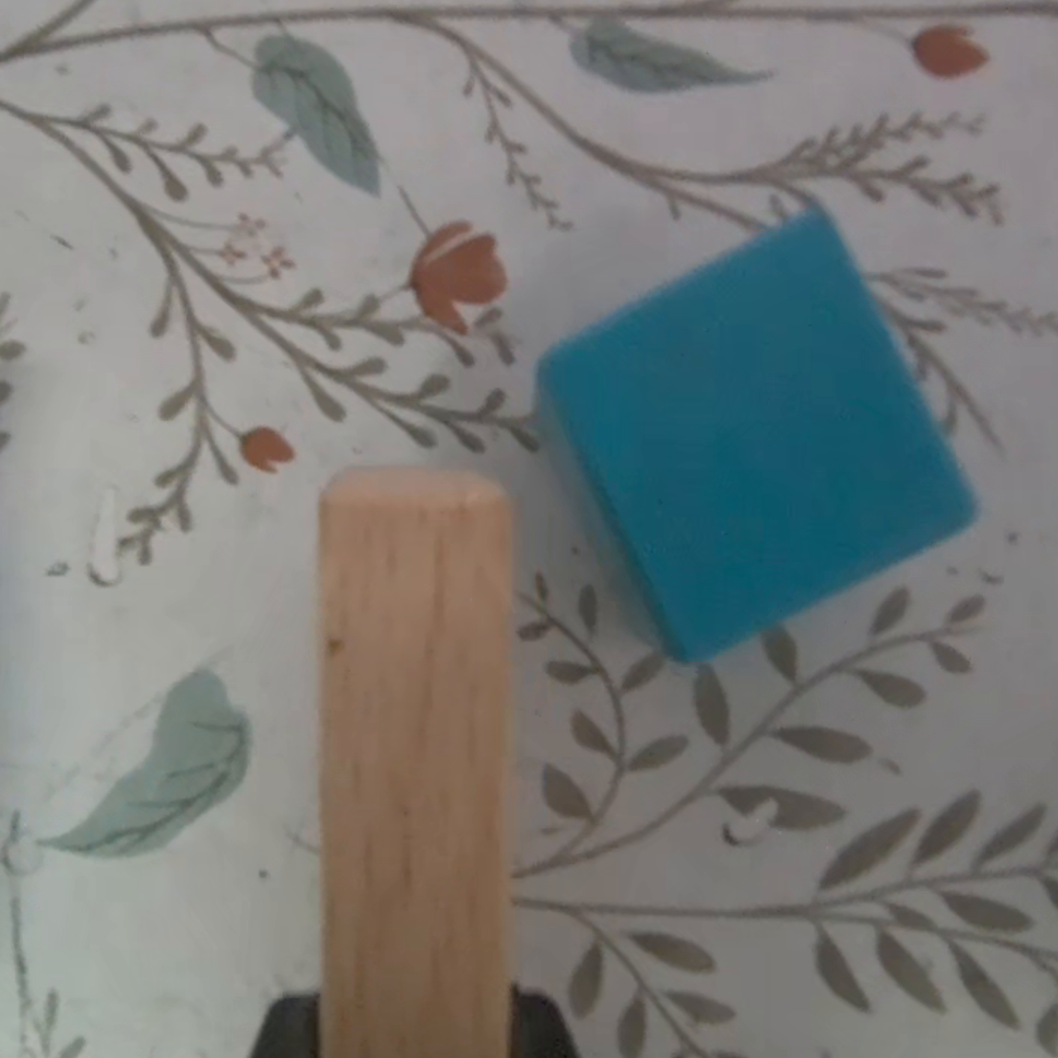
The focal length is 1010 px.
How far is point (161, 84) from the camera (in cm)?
12.8
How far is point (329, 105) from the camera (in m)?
0.126
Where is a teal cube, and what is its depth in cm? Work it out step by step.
Pixel: (743, 433)
Edge pixels: (593, 520), (904, 361)
Size in the image = √((904 − 593)² + (520 − 361)²) = 349 px
True size ≈ 3.0 cm
Distance = focal length × true size ÷ size in the image = 1010 × 3.0 ÷ 349 = 8.7 cm
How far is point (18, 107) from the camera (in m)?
0.130
